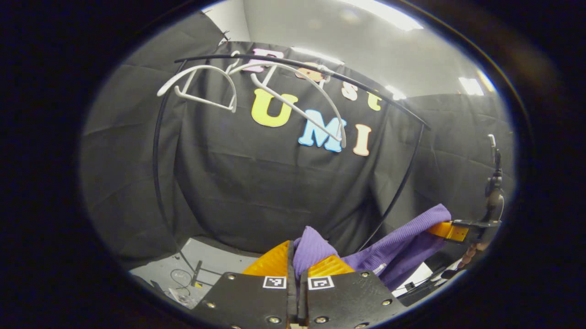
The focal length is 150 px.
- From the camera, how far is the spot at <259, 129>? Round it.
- About 35 inches from the camera.
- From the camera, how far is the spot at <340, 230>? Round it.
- About 48 inches from the camera.
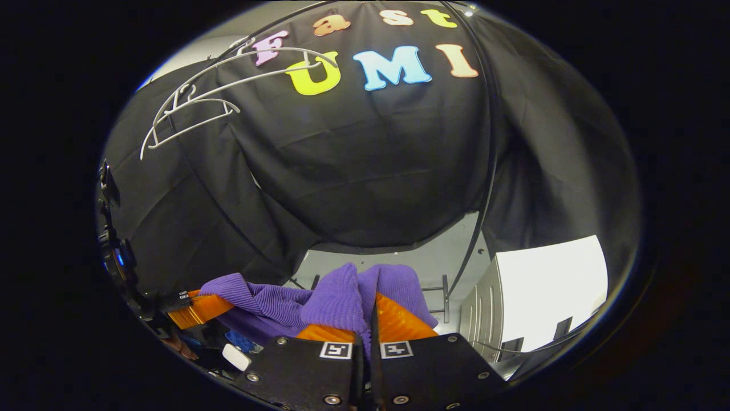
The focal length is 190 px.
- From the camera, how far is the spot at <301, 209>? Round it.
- About 47 inches from the camera.
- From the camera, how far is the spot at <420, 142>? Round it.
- About 35 inches from the camera.
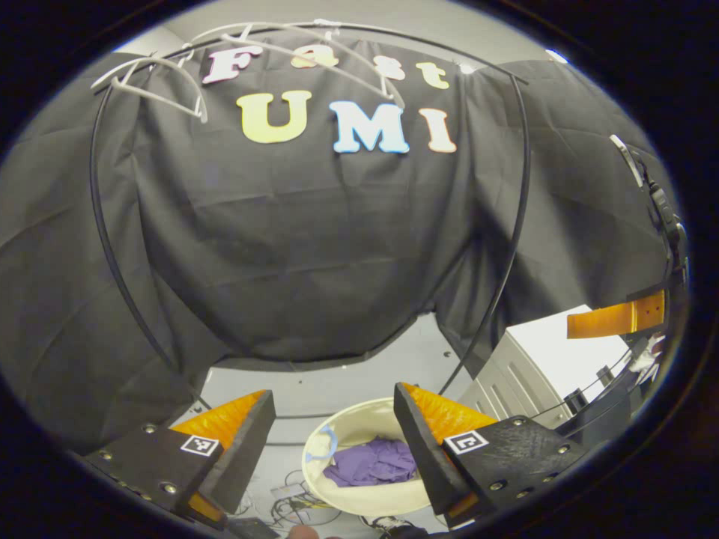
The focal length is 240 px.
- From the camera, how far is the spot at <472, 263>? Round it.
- About 48 inches from the camera.
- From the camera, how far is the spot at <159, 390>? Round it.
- About 26 inches from the camera.
